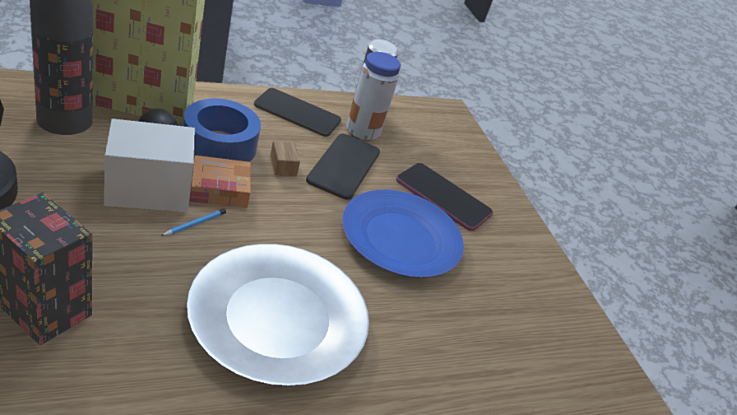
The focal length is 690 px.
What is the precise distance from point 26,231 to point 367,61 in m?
0.599

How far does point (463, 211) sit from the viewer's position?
42.47 inches

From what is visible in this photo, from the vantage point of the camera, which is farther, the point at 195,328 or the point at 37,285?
the point at 195,328

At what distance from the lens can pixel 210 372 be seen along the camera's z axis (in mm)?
751

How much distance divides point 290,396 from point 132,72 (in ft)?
1.811

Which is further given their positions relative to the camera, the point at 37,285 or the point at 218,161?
the point at 218,161

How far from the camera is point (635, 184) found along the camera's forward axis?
9.167ft

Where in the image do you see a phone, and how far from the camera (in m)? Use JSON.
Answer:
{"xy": [343, 166], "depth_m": 1.087}

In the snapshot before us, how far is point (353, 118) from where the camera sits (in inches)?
45.44

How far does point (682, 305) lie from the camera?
7.452 feet

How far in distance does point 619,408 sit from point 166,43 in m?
0.785

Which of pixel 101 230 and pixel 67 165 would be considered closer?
pixel 101 230

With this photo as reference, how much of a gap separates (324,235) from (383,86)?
284 millimetres

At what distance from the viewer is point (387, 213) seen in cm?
103.2

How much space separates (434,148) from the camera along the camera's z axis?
1211 millimetres

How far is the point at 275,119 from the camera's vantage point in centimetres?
115.4

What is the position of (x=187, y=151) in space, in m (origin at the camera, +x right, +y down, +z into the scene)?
(-0.235, -0.073, 0.895)

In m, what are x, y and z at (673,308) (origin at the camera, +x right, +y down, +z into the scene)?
(0.996, 0.329, 2.249)

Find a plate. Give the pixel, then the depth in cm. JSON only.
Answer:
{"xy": [278, 314], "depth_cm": 83.3}
